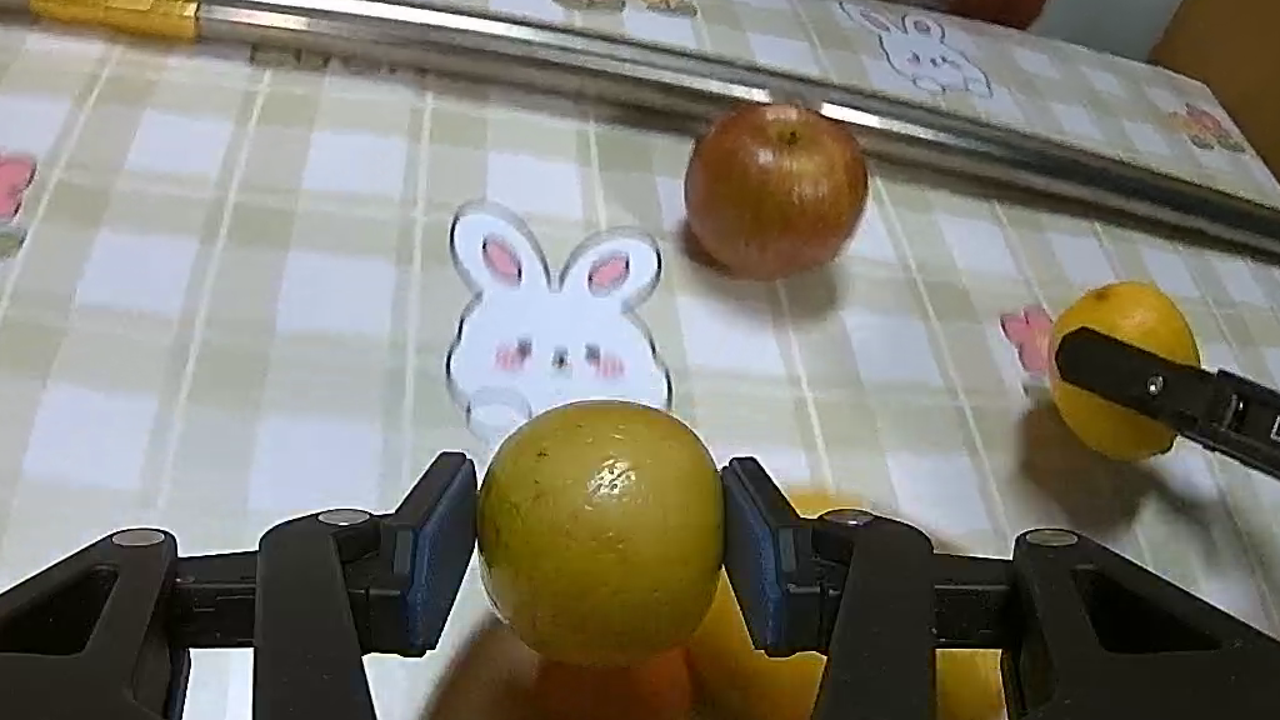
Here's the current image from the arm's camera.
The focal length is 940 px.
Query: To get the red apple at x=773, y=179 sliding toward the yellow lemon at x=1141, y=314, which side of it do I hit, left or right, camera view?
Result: left
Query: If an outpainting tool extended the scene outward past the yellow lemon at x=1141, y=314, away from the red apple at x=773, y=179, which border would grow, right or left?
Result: right
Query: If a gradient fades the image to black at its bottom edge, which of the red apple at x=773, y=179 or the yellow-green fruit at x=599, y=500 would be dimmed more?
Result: the yellow-green fruit
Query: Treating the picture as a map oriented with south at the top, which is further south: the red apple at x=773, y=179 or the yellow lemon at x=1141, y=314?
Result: the red apple
